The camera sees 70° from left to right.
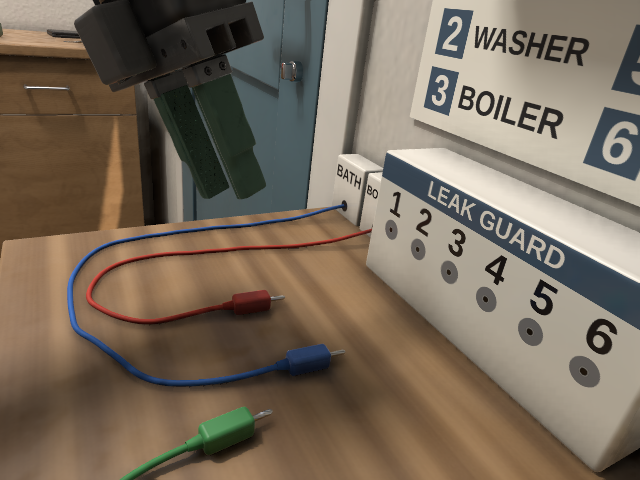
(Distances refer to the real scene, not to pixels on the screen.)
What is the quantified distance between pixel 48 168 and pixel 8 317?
1345 mm

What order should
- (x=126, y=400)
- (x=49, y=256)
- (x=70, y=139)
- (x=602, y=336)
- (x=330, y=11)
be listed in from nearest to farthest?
(x=602, y=336)
(x=126, y=400)
(x=49, y=256)
(x=330, y=11)
(x=70, y=139)

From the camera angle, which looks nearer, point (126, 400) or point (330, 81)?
point (126, 400)

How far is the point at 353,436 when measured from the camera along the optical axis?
0.270 metres

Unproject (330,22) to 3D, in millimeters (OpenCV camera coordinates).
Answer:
(13, -267, 558)

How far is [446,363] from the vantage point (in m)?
0.338

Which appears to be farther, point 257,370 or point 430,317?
point 430,317

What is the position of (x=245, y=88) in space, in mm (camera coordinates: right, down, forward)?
(-144, -292, 875)

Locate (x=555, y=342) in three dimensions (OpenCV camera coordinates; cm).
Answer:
(14.3, 6.2, 27.6)

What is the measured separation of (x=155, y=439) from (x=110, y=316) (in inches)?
4.78

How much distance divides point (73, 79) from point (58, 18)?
44.1 cm

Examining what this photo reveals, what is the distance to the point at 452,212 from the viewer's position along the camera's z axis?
13.30 inches

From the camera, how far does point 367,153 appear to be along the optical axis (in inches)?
21.56

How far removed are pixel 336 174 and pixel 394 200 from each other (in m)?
0.172

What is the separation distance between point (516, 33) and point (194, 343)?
335 millimetres

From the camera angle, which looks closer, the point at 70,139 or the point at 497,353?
the point at 497,353

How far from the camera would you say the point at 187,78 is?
0.259 meters

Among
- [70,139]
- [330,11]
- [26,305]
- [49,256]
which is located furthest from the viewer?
[70,139]

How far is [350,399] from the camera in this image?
296mm

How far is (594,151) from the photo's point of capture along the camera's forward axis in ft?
1.006

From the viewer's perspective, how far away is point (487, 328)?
0.322 m

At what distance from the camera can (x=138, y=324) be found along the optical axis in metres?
0.338

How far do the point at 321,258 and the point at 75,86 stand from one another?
130.6 cm
